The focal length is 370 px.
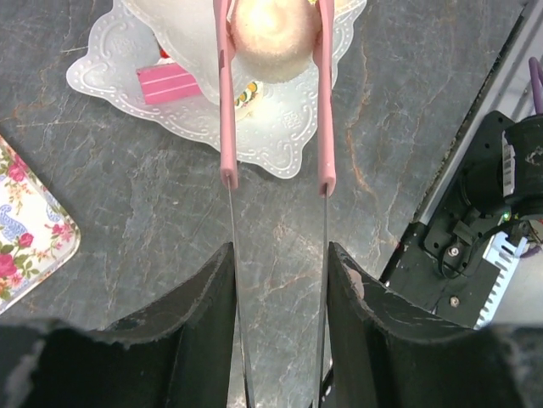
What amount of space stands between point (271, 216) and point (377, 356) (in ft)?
1.08

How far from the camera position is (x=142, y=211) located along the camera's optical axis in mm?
372

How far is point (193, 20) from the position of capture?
0.26 m

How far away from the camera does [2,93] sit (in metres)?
0.37

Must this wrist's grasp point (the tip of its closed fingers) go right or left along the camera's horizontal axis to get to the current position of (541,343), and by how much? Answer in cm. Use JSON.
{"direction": "right", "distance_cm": 2.0}

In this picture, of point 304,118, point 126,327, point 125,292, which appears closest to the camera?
point 126,327

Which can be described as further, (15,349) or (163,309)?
(163,309)

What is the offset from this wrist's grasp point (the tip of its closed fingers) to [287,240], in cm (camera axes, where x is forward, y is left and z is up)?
(23.6, -1.3, -1.9)

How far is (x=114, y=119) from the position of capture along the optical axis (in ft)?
1.25

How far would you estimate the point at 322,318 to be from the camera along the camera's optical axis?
378 millimetres

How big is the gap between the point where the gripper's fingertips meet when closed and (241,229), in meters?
0.23

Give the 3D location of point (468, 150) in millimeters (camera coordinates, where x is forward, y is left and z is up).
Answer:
(427, -236, 63)

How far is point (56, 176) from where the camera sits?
36.6 centimetres

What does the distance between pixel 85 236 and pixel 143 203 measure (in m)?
0.06

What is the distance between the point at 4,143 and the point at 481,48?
1.791ft

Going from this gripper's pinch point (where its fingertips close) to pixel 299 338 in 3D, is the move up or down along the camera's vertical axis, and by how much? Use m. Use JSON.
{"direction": "down", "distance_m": 0.118}

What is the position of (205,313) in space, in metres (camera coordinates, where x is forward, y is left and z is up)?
(0.082, 0.015, -0.024)

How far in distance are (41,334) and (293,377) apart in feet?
1.22

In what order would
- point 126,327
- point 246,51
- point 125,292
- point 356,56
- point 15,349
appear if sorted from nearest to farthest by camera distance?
point 15,349, point 126,327, point 246,51, point 125,292, point 356,56

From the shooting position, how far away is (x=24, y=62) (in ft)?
1.25

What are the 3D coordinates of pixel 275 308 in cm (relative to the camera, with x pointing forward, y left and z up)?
(37.3, -0.4, -10.6)

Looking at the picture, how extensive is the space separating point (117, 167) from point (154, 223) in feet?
0.23

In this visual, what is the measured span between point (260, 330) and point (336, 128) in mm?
232

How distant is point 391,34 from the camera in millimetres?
440

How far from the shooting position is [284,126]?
396 mm

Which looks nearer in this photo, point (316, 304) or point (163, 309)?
point (163, 309)

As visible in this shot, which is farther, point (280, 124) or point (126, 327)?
point (280, 124)
